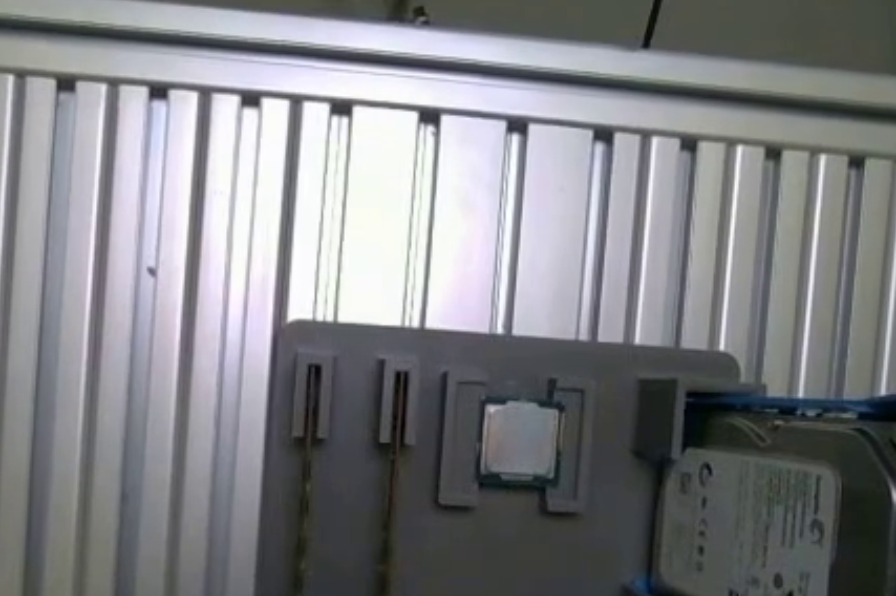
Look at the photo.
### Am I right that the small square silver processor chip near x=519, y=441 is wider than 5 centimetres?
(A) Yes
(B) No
B

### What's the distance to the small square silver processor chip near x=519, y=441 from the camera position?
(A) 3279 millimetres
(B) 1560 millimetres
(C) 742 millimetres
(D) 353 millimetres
D

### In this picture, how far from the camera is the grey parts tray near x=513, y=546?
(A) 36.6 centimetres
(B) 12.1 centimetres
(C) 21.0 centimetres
A

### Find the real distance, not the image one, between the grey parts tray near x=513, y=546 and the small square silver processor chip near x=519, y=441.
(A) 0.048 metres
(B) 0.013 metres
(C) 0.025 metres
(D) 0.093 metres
A

